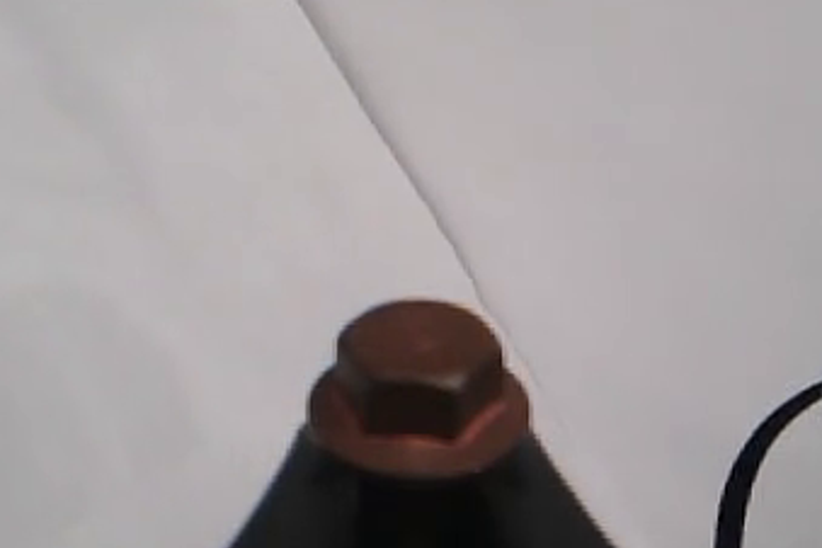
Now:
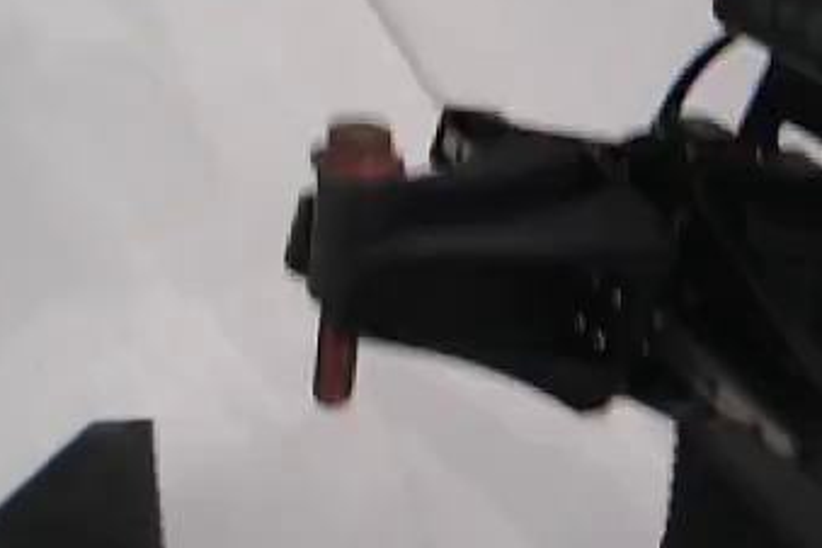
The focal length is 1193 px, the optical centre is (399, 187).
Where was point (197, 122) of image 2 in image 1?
[174, 260]
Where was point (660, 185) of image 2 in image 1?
moved
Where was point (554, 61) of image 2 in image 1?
[565, 178]
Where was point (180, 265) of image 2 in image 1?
[149, 428]
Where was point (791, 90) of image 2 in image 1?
moved
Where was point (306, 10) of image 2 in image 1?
[300, 127]
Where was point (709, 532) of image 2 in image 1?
on the gripper
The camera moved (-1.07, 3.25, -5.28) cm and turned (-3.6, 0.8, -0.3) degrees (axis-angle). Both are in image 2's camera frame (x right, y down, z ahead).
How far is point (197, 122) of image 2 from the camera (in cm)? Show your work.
In image 1: (174, 260)
Lens distortion: small
Corrected for the turn = (174, 260) rotated by (3.6, -0.8, 0.3) degrees = (157, 184)
Parallax in y = 184 - 122 = 62 px
Pixels from centre = 184 - 187 = -3 px
Depth = (focal length * move down - pixels from centre * move ahead) / parallax = (1193 * 3.25 - (-3) * (-5.28)) / 62 = (3877.25 - 15.84) / 62 = 3861.41 / 62 = 62.3 cm
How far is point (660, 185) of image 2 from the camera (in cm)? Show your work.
In image 1: it moved, so can't triangulate
Depth ≈ 27.8 cm
